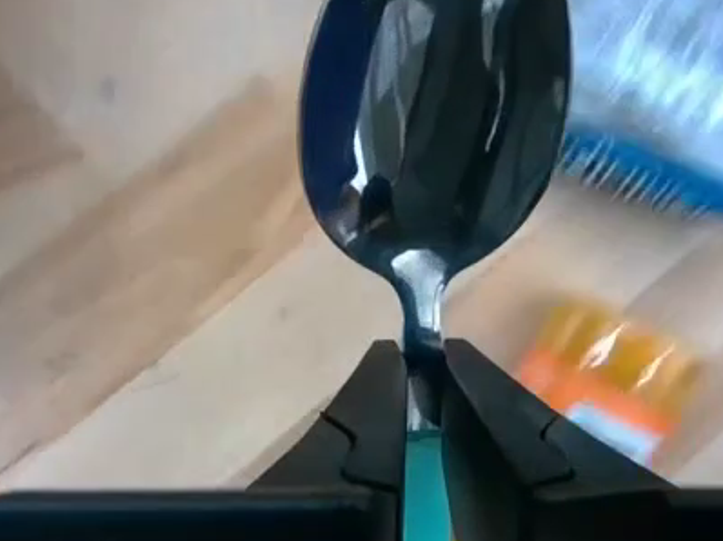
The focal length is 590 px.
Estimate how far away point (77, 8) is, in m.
0.14
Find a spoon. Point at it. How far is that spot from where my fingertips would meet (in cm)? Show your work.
Where the fingertips would meet: pixel (421, 364), depth ≈ 11.0 cm
Spoon: pixel (436, 86), depth ≈ 9.2 cm
Ahead = object depth - fingertip depth = 9.2 - 11.0 = -1.8 cm
Right of the fingertips ≈ 0.1 cm
Down from the fingertips ≈ -4.6 cm
Total distance = √(ahead² + right² + down²) = √((-1.8)² + 0.1² + (-4.6)²) = 4.9 cm
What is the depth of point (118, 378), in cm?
16.1
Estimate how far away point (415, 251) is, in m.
0.10
